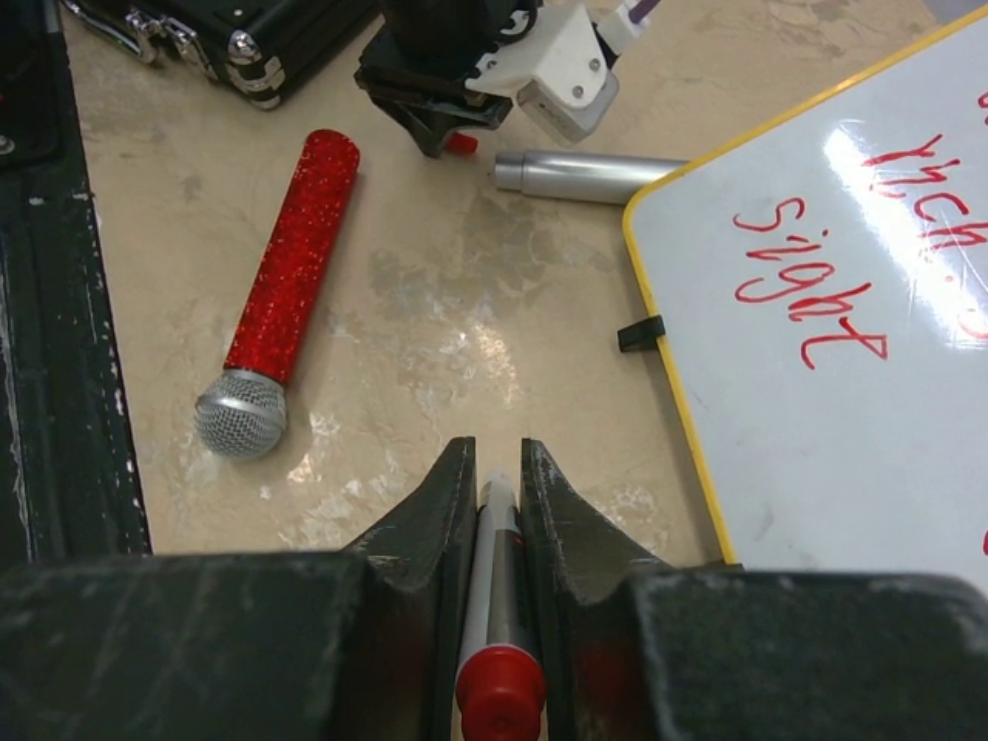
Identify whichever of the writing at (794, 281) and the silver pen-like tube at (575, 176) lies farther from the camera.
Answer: Looks like the silver pen-like tube.
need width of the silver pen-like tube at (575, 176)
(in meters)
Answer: About 0.030 m, judging by the image.
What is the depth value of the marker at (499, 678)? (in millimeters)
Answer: Looks like 75 mm.
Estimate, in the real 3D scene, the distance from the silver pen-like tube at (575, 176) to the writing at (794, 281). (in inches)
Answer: Close to 6.4 in.
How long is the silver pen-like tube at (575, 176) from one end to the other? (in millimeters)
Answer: About 108 mm.
